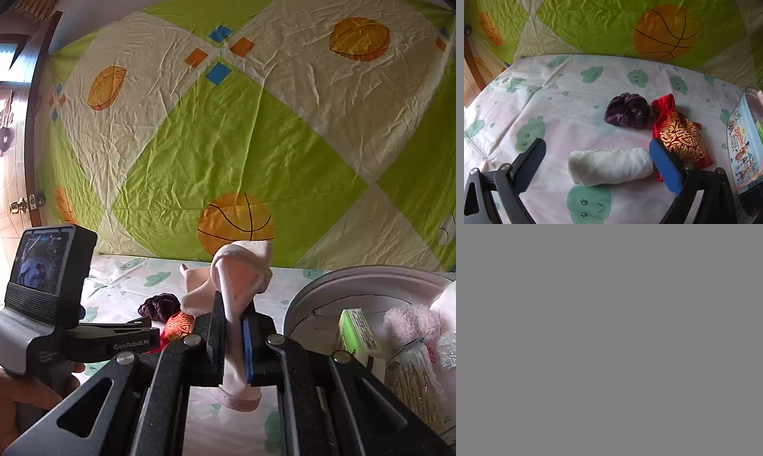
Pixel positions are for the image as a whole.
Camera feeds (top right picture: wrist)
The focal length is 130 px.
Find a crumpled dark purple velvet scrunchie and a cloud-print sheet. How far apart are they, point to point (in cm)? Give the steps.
Crumpled dark purple velvet scrunchie: pixel (628, 112), depth ~ 14.8 cm
Cloud-print sheet: pixel (563, 106), depth ~ 20.4 cm
Gap across the image ~ 9.1 cm
Depth gap = 20.4 - 14.8 = 5.6 cm
Total distance = sqrt(gap across the image**2 + depth gap**2) = sqrt(9.1**2 + 5.6**2) = 10.7 cm
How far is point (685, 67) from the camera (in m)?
0.28
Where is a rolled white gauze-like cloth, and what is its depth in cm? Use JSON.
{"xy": [609, 166], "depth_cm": 10.4}
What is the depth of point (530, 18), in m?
0.25
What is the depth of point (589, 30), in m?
0.26
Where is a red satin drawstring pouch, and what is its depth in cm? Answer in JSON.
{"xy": [680, 138], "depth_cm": 11.6}
